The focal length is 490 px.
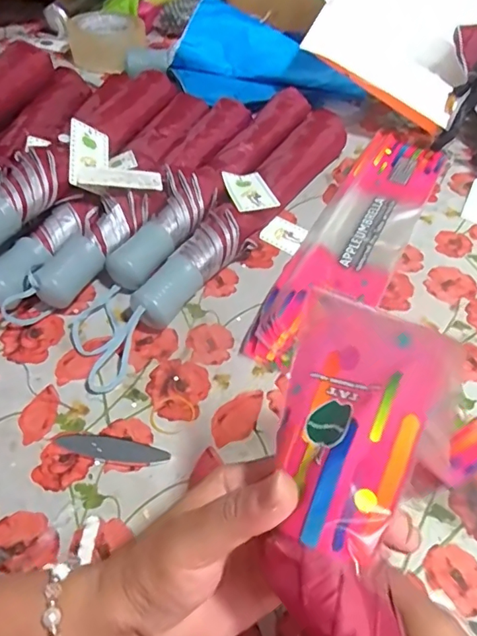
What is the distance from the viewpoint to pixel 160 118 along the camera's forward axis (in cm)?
56.1

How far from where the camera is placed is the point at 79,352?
1.306ft

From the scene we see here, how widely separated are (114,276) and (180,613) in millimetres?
279

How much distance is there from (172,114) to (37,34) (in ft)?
1.23

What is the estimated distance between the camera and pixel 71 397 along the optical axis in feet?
1.23

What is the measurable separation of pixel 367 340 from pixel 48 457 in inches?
9.68

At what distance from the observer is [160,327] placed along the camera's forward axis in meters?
0.41

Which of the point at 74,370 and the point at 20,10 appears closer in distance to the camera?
the point at 74,370

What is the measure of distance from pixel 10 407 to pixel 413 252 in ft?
1.28

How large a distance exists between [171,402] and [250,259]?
0.552 ft

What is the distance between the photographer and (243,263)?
1.542ft

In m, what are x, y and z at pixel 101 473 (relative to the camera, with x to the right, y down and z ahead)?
(-0.094, 0.106, 0.336)

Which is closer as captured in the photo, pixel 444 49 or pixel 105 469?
pixel 105 469

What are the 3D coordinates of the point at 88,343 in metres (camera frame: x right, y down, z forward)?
(-0.123, 0.021, 0.404)

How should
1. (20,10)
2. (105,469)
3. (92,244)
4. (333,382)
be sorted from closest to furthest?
(333,382), (105,469), (92,244), (20,10)

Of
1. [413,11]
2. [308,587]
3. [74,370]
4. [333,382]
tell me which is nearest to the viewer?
[308,587]

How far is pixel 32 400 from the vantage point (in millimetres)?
368

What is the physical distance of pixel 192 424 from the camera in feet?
1.19

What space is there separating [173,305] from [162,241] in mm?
68

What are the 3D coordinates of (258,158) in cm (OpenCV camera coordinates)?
(2.2, -17.2, 53.0)

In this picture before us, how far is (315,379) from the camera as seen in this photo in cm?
21.5

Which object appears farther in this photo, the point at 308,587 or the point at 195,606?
the point at 195,606

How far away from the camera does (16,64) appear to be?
0.54m
